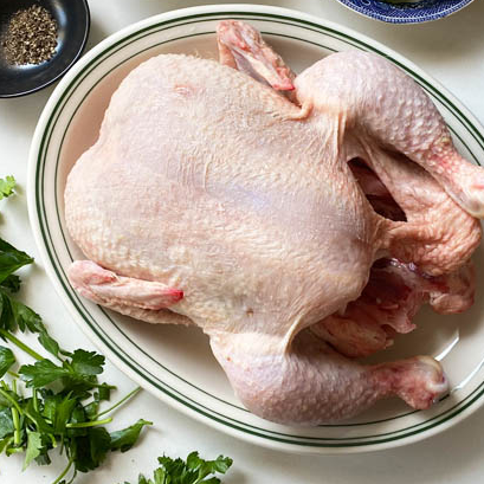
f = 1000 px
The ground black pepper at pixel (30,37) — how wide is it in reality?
About 1.3 inches.

